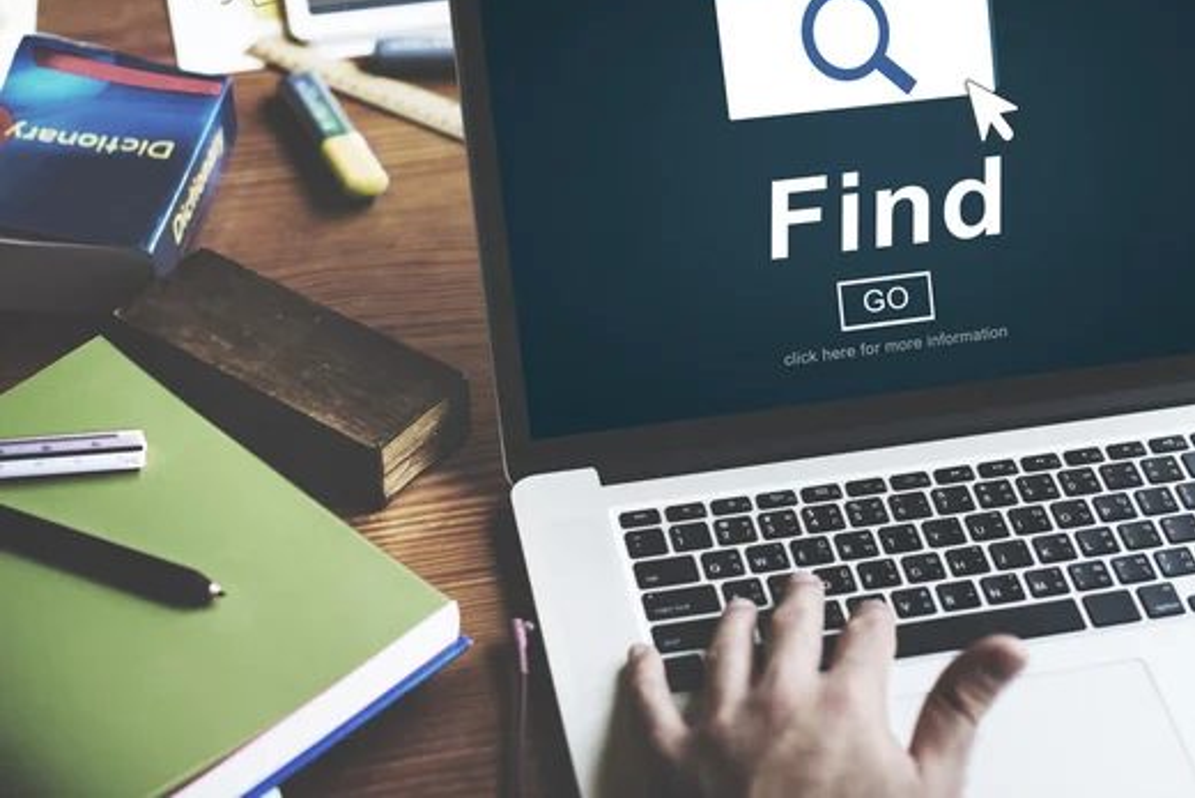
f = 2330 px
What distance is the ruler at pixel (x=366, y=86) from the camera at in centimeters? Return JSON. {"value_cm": 126.0}
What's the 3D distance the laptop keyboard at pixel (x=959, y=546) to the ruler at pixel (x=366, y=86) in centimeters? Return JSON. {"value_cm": 45.6}
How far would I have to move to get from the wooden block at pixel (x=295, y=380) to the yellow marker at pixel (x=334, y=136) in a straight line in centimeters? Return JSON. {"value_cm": 21.5}
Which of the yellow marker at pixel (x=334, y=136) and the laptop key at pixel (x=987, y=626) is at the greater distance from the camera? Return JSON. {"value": "yellow marker"}
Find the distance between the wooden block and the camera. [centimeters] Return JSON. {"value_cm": 103.1}
